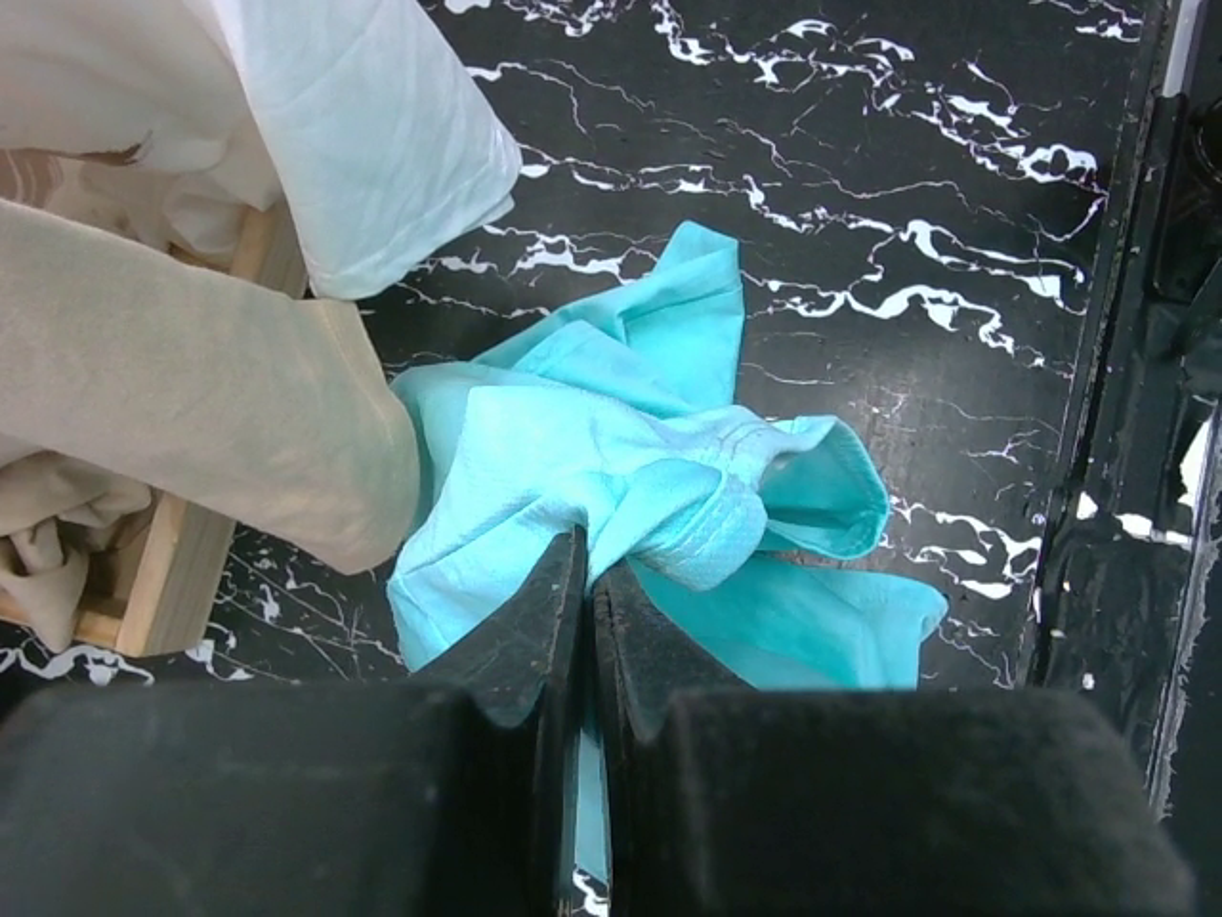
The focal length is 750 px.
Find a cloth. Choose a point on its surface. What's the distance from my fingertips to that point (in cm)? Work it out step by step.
Where the fingertips would meet: pixel (587, 559), depth ~ 14.9 cm
Cloth: pixel (201, 106), depth ~ 31.2 cm
Forward = object depth - fingertip depth = 31.2 - 14.9 = 16.3 cm
Right of the fingertips ~ -16.5 cm
Down from the fingertips ~ -17.0 cm
Distance = sqrt(forward**2 + right**2 + down**2) = sqrt(16.3**2 + (-16.5)**2 + (-17.0)**2) = 28.8 cm
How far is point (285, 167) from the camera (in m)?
0.217
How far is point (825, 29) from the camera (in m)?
0.461
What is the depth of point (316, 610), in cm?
43.3
